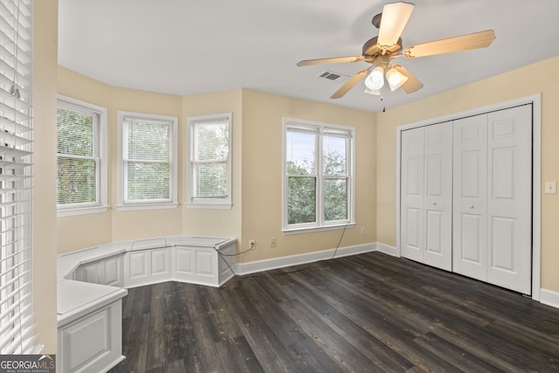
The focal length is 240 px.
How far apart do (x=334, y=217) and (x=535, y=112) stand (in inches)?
109

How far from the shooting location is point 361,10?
180 centimetres

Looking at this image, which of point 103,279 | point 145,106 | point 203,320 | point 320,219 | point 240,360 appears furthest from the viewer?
point 320,219

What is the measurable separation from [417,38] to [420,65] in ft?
2.02

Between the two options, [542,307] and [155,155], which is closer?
[542,307]

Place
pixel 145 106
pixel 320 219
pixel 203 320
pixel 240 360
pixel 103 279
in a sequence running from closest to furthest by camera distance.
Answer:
pixel 240 360, pixel 203 320, pixel 103 279, pixel 145 106, pixel 320 219

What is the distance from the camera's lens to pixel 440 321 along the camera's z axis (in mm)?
2205

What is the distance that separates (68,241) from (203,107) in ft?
7.74

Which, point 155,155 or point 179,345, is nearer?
point 179,345

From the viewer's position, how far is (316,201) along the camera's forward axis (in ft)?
13.0

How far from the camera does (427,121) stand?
3.61m

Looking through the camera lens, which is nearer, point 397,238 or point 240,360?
point 240,360

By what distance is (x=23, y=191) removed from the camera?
912 mm

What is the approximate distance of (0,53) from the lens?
80 cm

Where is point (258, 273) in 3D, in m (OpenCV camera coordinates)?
(-0.29, 1.23, 3.35)

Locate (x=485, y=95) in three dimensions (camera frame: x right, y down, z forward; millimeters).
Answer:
(2586, -1142, 2980)

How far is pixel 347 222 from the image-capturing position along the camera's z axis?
420 cm

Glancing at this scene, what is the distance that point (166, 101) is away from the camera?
3465 millimetres

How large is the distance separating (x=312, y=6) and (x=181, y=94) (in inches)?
95.1

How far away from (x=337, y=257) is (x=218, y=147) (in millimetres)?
2665

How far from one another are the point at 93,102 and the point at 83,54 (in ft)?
2.37

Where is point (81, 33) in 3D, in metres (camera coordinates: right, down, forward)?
(-1.74, -1.35, 2.09)

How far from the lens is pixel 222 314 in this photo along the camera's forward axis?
2.35 m
